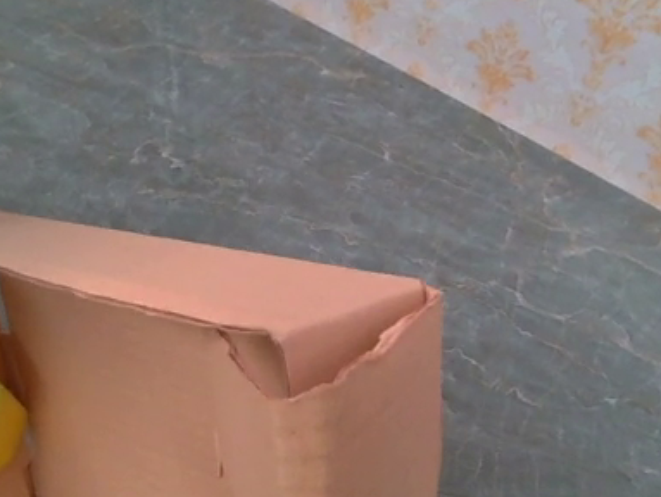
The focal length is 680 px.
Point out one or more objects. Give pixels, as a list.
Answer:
- paper box (211, 339)

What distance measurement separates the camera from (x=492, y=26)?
1.623 ft

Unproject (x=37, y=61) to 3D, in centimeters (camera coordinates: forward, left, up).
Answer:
(51.2, 21.7, 13.8)

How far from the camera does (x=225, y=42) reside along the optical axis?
22.16 inches

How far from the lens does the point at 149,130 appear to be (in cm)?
45.6

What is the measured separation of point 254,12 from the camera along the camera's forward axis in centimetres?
61.2

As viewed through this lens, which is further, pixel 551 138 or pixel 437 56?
pixel 437 56

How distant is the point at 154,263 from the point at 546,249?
31.9 centimetres

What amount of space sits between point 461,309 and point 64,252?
0.836ft

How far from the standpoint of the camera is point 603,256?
40.0 cm

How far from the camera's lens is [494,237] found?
40.4cm

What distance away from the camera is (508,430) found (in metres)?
0.300

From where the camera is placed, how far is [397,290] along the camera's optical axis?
10.7 centimetres

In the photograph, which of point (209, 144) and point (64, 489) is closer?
point (64, 489)

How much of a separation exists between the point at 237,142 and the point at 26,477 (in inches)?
11.31

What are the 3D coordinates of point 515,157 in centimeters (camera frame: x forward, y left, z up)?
(47.3, -12.8, 6.2)

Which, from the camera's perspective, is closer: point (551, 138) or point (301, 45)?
point (551, 138)

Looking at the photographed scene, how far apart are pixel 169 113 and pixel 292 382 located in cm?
41.8
